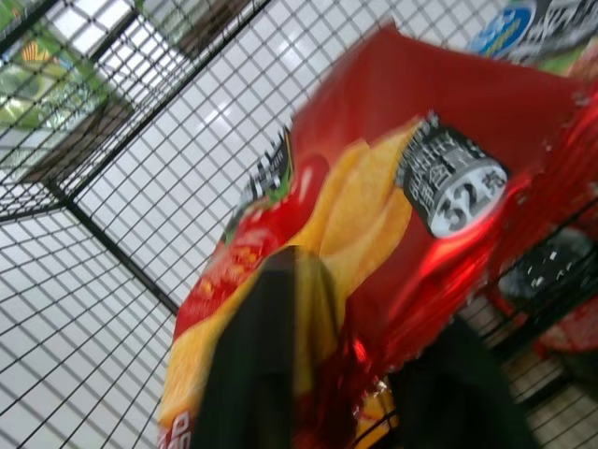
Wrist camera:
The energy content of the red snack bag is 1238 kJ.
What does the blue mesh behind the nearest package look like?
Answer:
The mesh is black, not blue, and forms a grid of thin wires.
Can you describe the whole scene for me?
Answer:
Your dark gripper is at the bottom of the view, in front of a glossy red bag with yellow chips pictured on it. Black wire mesh surrounds it, with a pale, bright surface behind. Green packaging sits at the upper left, and more packages are partly visible on the right.
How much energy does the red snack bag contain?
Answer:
1238 kJ
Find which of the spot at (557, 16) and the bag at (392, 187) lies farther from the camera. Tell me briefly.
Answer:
The spot at (557, 16), it's more distant.
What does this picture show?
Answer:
A shiny red snack bag is held up close in front of black wire mesh racks, with other packages around it.
